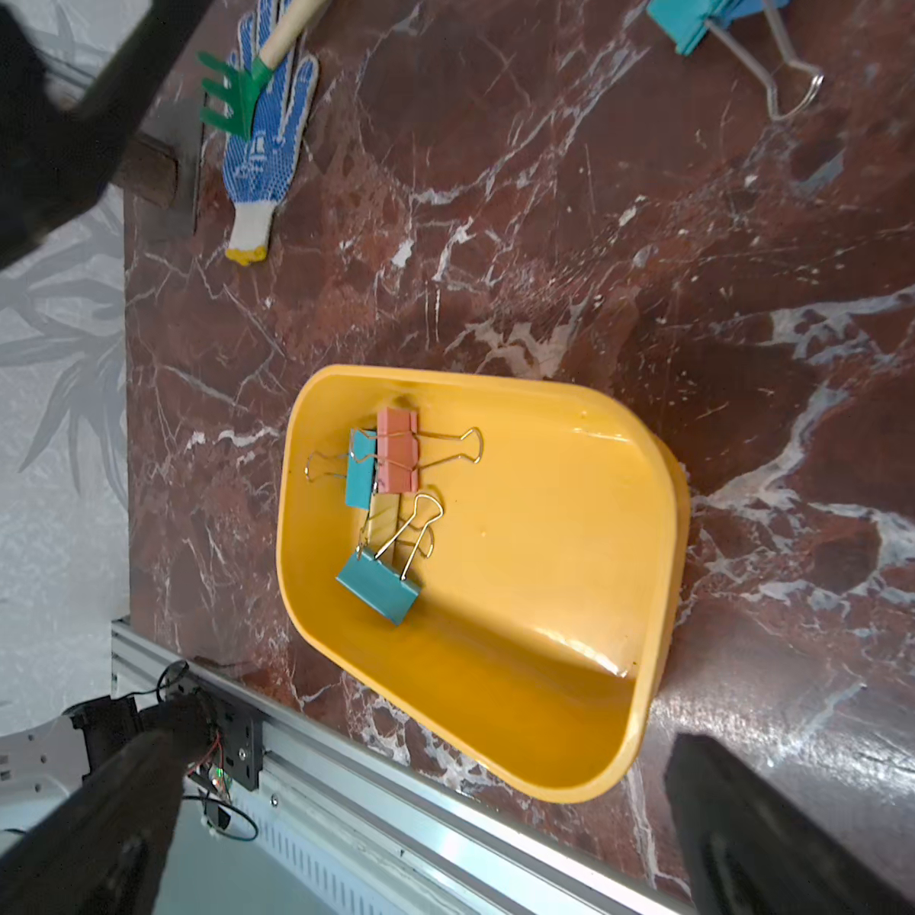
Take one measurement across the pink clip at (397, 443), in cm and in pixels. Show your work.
Physical span: about 5.1 cm
Endpoints: (397, 408), (398, 492)
Span in pixels = sqrt((398 - 397)^2 + (492 - 408)^2) = 84 px
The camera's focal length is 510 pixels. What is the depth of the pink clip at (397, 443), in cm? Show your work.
Distance = focal length * physical span / span in pixels = 510 * 5.1 / 84 = 31.0 cm
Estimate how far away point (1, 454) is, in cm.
68.3
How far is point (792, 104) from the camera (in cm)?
21.1
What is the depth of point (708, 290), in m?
0.233
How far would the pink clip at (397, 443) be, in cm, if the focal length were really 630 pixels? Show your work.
Distance = focal length * physical span / span in pixels = 630 * 5.1 / 84 = 38.2 cm
